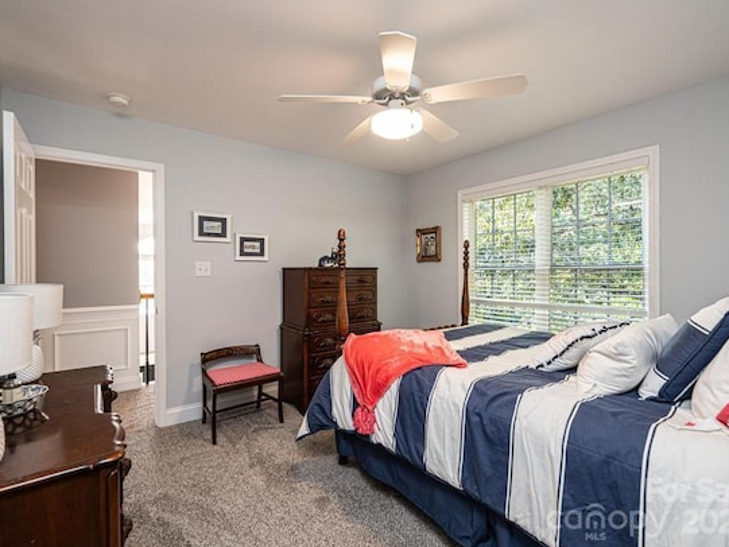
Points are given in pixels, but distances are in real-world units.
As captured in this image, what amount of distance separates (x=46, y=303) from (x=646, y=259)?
364 centimetres

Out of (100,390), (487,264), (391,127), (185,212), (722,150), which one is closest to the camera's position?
(100,390)

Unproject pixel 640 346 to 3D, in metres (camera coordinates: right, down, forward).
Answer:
(1.12, 0.30, 1.54)

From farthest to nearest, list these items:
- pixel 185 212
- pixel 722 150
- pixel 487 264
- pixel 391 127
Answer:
1. pixel 487 264
2. pixel 185 212
3. pixel 722 150
4. pixel 391 127

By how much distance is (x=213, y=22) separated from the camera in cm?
175

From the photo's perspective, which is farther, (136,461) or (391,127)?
(136,461)

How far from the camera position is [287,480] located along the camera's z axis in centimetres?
224

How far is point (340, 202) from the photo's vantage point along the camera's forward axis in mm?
4047

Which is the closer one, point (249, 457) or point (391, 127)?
point (391, 127)

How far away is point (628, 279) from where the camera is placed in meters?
2.85

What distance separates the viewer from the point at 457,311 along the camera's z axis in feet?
13.1

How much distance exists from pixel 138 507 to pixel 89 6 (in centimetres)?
249

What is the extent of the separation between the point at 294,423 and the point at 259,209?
1.94 metres

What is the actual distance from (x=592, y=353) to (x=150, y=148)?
10.7ft

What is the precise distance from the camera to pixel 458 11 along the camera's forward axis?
1697mm

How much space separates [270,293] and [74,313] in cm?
188

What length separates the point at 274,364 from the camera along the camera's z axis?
361 cm

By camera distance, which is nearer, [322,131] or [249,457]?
[249,457]

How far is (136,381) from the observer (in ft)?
12.7

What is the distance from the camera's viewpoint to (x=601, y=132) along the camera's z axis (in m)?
2.89

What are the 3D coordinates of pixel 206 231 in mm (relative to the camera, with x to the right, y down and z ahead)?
(-1379, -371, 3167)

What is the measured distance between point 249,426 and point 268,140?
8.14 feet

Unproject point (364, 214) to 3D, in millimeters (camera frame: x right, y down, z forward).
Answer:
(-9, -681, 4264)
